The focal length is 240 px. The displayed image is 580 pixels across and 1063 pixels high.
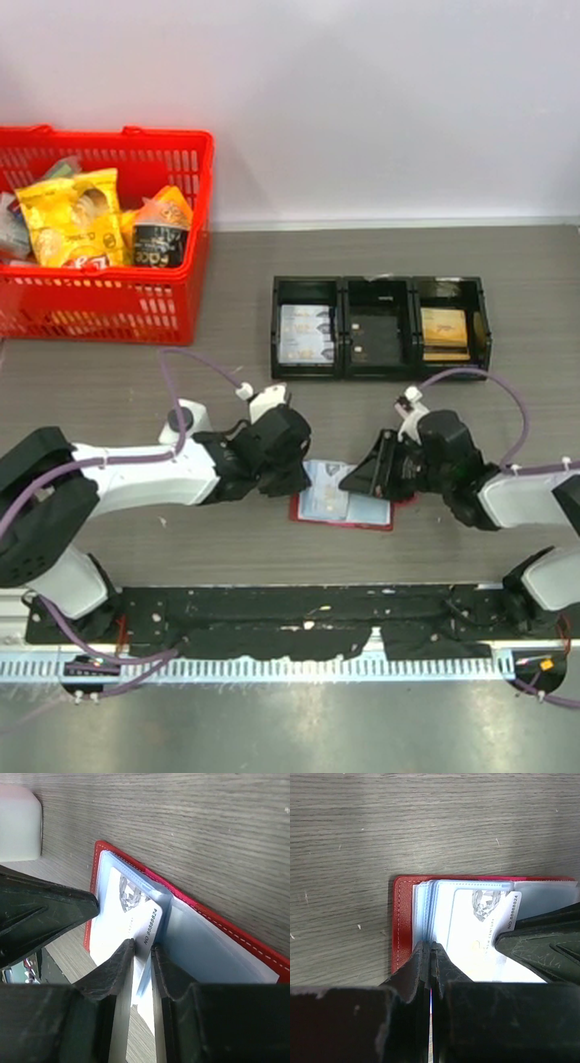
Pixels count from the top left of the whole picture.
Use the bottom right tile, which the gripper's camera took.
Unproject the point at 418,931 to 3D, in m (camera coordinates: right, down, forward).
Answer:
(-0.010, 0.008, 0.150)

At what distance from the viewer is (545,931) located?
15.1cm

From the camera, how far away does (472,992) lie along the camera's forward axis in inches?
1.32

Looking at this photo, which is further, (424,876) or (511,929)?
(511,929)

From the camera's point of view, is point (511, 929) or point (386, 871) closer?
point (386, 871)

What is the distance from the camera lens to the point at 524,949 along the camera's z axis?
0.158m

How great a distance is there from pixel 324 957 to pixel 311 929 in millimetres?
18

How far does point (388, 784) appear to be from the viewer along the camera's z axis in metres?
0.119

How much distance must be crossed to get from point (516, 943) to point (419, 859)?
84mm

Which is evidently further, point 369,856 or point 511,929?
point 511,929

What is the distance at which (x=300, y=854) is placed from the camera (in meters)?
0.113

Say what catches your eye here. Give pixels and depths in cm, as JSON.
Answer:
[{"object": "whitish credit card", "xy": [507, 908], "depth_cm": 16.6}]

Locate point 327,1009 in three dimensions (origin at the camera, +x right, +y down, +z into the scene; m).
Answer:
(-0.015, 0.012, 0.032)

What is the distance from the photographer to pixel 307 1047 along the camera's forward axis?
0.029m

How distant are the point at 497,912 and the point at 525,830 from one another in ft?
0.199

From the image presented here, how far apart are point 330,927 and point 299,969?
0.029 metres

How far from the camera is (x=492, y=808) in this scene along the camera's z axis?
0.487 feet

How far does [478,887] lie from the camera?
5.99 inches
